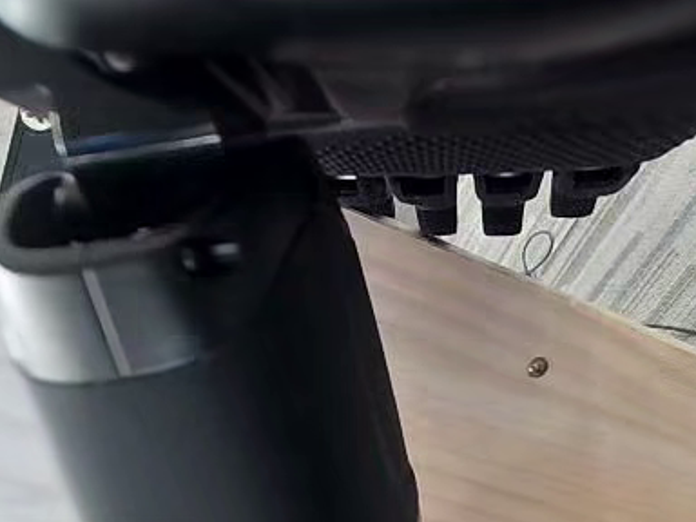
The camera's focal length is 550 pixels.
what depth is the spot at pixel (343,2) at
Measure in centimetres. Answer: 4.5 cm
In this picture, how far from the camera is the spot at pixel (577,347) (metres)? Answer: 0.179 m
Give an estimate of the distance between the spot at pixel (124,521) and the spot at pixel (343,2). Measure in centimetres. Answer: 4.7 cm
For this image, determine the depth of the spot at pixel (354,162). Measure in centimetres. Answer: 7.4 cm
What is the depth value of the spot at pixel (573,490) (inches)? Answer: 7.7 in
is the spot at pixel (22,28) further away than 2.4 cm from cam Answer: yes
